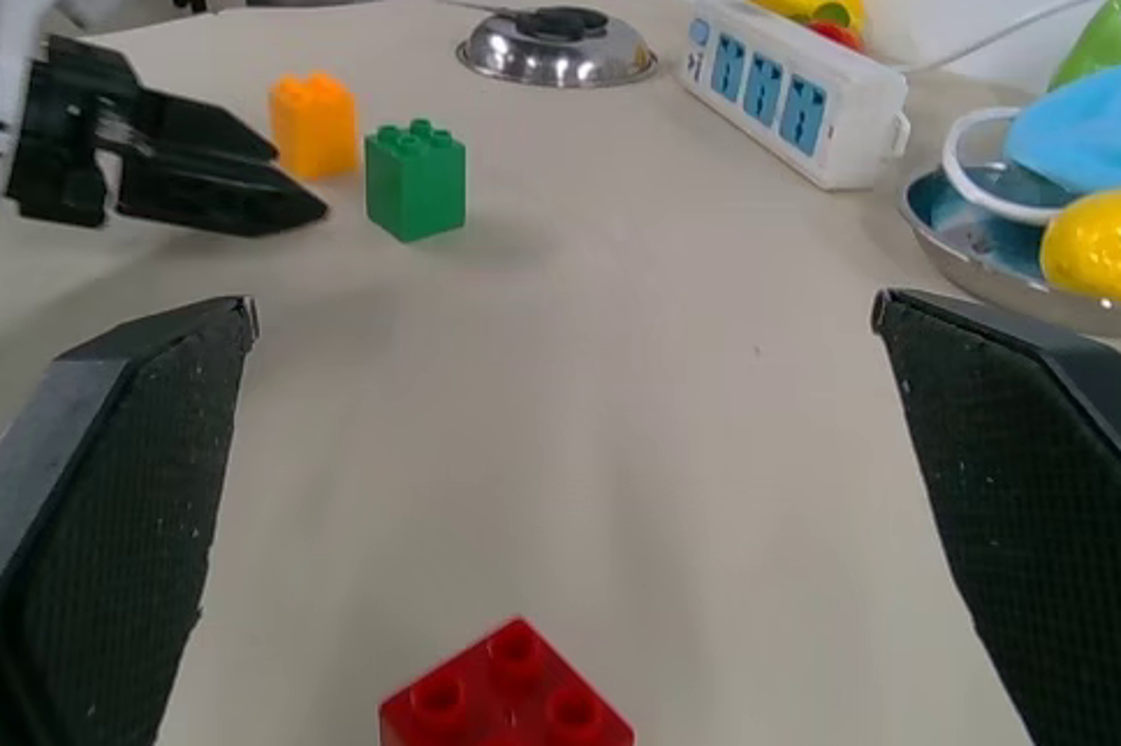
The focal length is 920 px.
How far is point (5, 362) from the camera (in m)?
0.300
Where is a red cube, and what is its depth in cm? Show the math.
Position in the image: (508, 740)
Endpoints: (381, 726), (631, 726)
Apparent span = 631 − 381 = 250 px
Physical span ≈ 4.2 cm
Distance = focal length × physical span / apparent span = 920 × 4.2 / 250 = 15.5 cm
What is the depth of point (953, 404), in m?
0.088
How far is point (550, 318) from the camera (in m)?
0.342
